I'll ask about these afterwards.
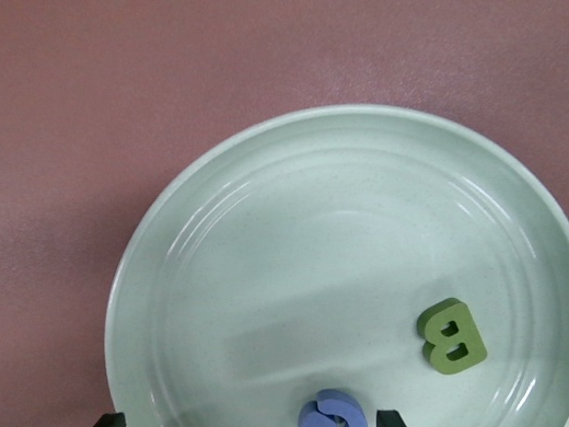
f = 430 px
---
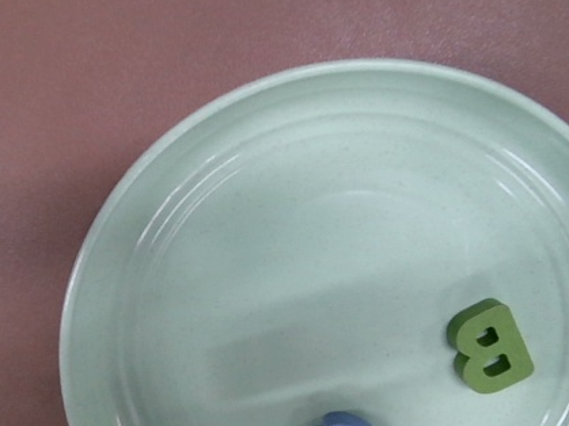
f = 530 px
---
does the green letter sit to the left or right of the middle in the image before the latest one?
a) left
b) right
b

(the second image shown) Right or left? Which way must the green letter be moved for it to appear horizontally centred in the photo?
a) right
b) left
b

